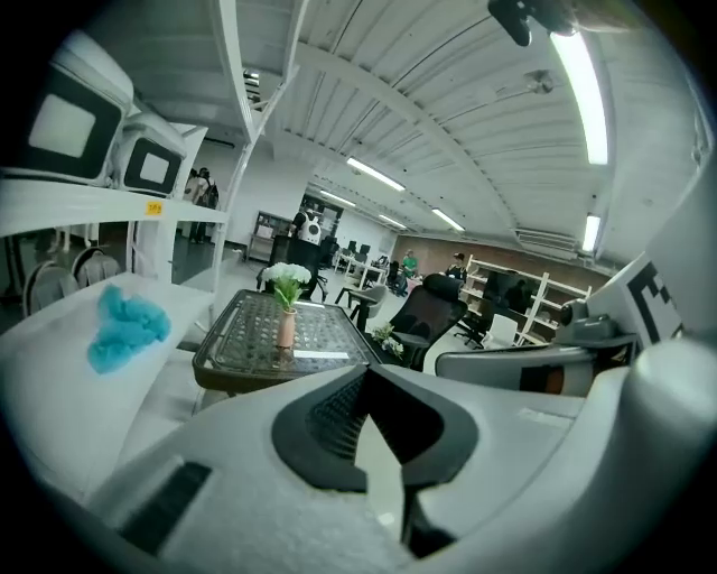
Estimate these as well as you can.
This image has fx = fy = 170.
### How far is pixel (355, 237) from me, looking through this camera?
Around 15.8 ft

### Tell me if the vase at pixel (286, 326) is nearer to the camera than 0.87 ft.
No

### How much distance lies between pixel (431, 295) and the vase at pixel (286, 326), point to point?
Around 3.5 ft

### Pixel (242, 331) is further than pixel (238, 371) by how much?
Around 0.5 ft

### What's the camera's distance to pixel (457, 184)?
Around 8.6 ft

